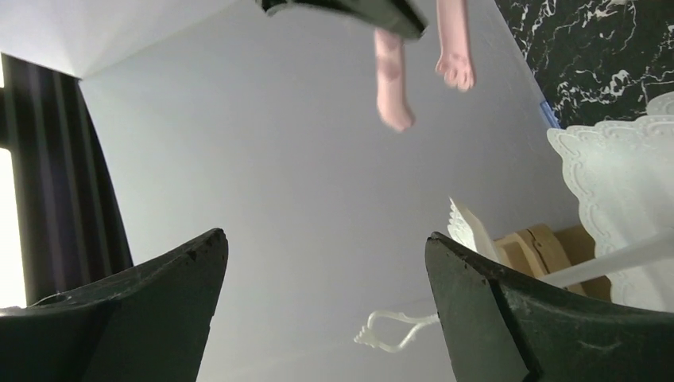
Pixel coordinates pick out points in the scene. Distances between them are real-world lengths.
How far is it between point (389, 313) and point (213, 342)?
0.41 metres

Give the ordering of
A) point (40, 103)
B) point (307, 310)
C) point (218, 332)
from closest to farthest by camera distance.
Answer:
point (307, 310) < point (218, 332) < point (40, 103)

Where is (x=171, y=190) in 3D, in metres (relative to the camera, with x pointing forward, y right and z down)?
(0.843, -0.393, -0.009)

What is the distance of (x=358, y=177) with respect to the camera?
2.371 ft

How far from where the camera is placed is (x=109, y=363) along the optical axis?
69 mm

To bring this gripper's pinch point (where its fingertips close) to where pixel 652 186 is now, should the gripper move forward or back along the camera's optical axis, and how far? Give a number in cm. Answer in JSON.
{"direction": "forward", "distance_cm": 8.6}

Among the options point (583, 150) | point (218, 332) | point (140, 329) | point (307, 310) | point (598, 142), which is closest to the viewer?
point (140, 329)

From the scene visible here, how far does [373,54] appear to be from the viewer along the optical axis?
2.408ft

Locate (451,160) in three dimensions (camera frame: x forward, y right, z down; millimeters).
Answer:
(669, 236, -66)

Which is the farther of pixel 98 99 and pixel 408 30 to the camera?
pixel 98 99

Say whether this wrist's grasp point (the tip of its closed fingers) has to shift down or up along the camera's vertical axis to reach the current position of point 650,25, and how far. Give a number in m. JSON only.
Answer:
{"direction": "up", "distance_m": 0.191}

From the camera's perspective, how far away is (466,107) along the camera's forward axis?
667mm

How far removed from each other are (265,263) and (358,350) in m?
0.27

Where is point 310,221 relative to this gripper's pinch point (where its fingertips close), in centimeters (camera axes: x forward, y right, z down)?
(59.4, -4.2, 4.1)

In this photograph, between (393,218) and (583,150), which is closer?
(583,150)

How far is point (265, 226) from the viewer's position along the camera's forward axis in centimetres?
77.0

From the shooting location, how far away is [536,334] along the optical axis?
0.225 ft

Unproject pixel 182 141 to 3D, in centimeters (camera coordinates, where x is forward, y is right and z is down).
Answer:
(84.7, -36.7, -13.1)

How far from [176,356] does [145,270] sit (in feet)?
0.09

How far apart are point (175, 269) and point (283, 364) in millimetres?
720

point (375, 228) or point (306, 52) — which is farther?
point (306, 52)

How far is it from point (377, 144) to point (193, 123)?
1.501 feet

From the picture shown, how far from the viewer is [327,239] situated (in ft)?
2.39

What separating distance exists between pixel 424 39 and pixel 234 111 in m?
0.46

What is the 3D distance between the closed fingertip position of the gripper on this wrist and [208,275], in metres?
0.05

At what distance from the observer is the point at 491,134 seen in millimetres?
650

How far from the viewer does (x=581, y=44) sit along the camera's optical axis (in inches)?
18.15
